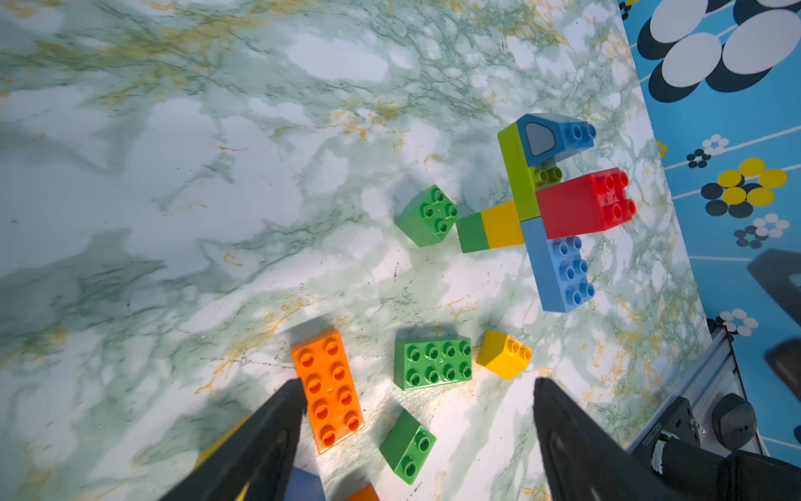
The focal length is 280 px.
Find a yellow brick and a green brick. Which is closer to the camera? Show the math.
Yellow brick: at (505, 355), depth ≈ 24.6 cm
Green brick: at (410, 441), depth ≈ 19.7 cm
Comparison: 19.7 < 24.6
Closer to the camera: green brick
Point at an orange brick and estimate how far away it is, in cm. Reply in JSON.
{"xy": [318, 355], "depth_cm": 18.6}
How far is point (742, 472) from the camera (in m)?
0.286
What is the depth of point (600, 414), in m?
0.333
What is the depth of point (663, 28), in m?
0.508
